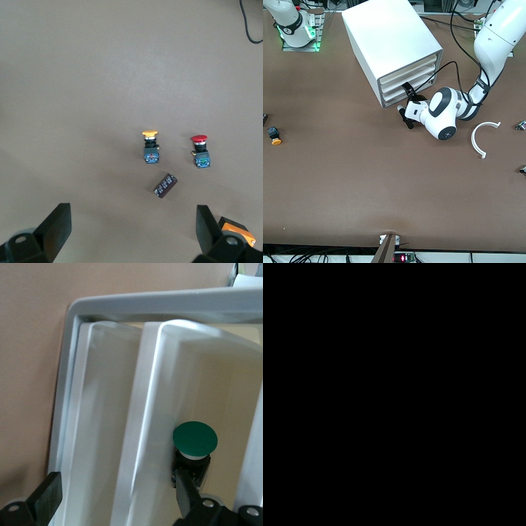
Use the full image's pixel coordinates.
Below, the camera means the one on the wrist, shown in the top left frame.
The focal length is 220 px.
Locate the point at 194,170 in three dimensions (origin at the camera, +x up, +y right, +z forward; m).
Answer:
(-0.101, 0.164, 0.547)

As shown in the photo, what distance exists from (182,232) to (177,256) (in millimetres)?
72

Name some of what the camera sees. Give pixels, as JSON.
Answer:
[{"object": "orange box", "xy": [238, 230]}]

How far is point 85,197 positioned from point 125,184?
11.6 cm

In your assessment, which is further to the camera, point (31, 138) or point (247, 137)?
point (31, 138)

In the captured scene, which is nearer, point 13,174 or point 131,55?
point 131,55

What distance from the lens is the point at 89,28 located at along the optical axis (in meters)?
0.541

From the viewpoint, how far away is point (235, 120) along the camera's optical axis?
521 millimetres

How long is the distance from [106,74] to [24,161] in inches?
12.65

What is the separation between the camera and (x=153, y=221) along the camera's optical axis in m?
0.575

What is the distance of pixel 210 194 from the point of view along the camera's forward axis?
54.8cm

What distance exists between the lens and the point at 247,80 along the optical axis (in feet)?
1.664

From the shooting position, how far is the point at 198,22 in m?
0.507

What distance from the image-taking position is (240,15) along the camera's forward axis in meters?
0.494

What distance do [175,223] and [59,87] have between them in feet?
1.542

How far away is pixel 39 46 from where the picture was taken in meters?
0.560

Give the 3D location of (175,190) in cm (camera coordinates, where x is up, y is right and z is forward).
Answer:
(-15.7, 11.8, 55.9)
